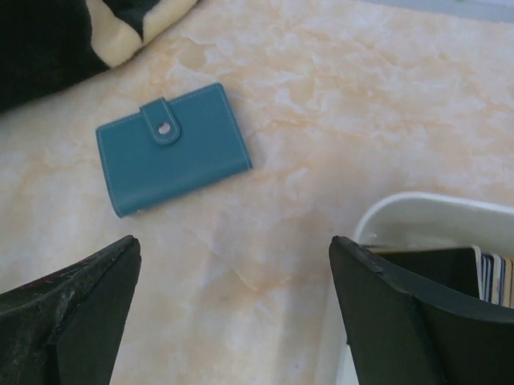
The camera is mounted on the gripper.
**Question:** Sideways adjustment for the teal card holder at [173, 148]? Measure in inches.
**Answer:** left by 1.9 in

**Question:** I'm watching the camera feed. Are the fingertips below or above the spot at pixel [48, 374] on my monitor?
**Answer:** above

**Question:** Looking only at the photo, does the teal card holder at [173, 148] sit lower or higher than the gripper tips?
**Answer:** higher

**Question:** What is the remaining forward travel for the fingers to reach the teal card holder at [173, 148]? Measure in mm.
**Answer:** 109 mm

